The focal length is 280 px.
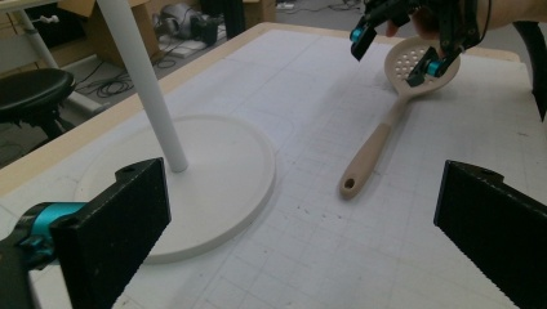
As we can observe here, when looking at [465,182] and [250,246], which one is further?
[250,246]

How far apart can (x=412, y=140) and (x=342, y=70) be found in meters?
0.21

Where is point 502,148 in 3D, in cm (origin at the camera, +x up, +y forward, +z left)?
(0.7, 32.2, -26.5)

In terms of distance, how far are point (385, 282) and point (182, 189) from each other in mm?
200

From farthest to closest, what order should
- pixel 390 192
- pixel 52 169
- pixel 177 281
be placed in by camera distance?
pixel 52 169
pixel 390 192
pixel 177 281

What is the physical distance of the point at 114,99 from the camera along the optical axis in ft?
6.18

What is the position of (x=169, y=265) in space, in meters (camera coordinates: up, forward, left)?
(-0.093, 0.232, 0.087)

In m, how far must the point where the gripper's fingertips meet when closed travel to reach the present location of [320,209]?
0.17

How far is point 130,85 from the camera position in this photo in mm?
2025

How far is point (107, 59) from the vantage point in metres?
2.37

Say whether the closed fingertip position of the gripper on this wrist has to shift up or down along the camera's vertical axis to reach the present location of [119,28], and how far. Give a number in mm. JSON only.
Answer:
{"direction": "up", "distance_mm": 98}

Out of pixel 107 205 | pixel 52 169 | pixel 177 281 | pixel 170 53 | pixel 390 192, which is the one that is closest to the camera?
pixel 107 205

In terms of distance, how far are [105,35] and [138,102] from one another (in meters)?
2.19

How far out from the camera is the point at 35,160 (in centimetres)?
35.5

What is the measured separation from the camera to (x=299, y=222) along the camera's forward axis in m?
0.26

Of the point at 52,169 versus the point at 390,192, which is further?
the point at 52,169

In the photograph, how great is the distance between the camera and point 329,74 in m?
0.49

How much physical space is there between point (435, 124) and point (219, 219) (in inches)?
11.77

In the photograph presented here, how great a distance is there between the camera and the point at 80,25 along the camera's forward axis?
7.464 feet

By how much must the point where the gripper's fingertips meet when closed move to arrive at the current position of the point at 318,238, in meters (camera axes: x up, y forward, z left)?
(-0.066, 0.131, -0.029)

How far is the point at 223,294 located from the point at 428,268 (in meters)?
0.16

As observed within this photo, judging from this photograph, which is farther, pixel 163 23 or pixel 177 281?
pixel 163 23

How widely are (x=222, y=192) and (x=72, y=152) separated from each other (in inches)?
9.02

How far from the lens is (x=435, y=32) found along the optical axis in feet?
0.99

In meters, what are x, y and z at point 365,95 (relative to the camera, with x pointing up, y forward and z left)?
(0.090, 0.427, -0.140)

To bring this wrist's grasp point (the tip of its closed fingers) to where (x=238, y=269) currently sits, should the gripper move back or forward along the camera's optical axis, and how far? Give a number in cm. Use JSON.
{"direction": "forward", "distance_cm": 11.4}

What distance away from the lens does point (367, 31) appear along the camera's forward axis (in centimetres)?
32.6
